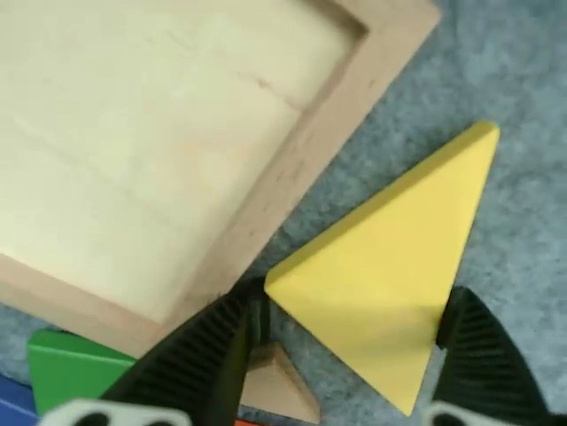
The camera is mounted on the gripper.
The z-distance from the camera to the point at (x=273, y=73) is 8.6 centimetres.
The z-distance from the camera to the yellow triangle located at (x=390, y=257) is 9.8 centimetres.
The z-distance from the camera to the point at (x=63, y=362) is 12.2 centimetres.
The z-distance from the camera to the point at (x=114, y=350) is 12.4 centimetres.
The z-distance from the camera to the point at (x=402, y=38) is 7.8 centimetres.
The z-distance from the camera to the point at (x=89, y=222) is 10.6 centimetres.
